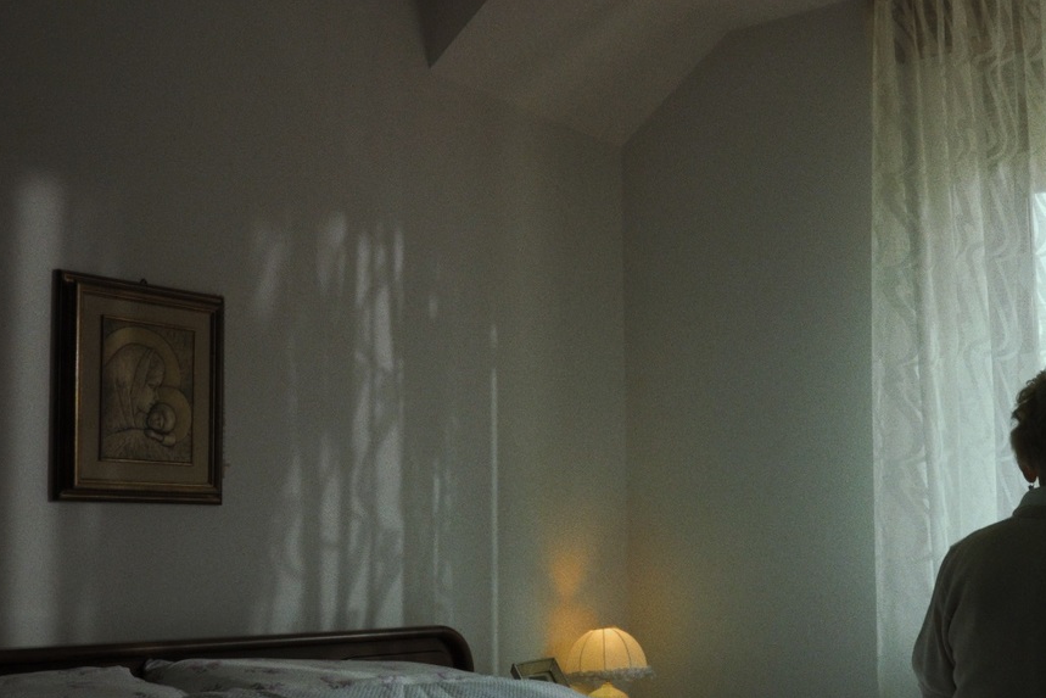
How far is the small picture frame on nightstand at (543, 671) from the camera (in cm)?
410.5
